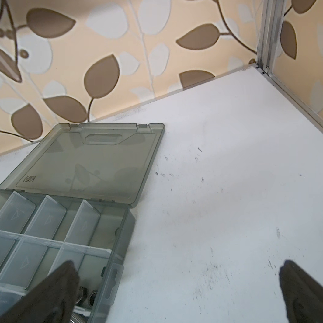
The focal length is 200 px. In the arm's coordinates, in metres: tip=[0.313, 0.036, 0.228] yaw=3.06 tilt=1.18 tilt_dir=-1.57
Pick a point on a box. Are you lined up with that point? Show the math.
Box: pixel (129, 230)
Spot straight below the gripper: (209, 316)
Gap right in the picture ≈ -0.114 m
Gap up in the picture ≈ 0.104 m
Picture right, in the arm's axes = (cos(yaw), sin(yaw)) = (cos(3.06), sin(3.06)) = (-0.997, 0.082)
Picture up, in the arm's axes = (-sin(yaw), cos(yaw)) = (-0.082, -0.997)
Move = gap right × picture right + gap up × picture up = -0.114 × (-0.997, 0.082) + 0.104 × (-0.082, -0.997) = (0.105, -0.113) m
Target = tip + move = (0.313, 0.036) + (0.105, -0.113) = (0.418, -0.077) m
Length of the move = √(0.105² + (-0.113)²) = 0.154 m
Lined up (within 0.02 m)? 0.154 ≥ 0.02, so no
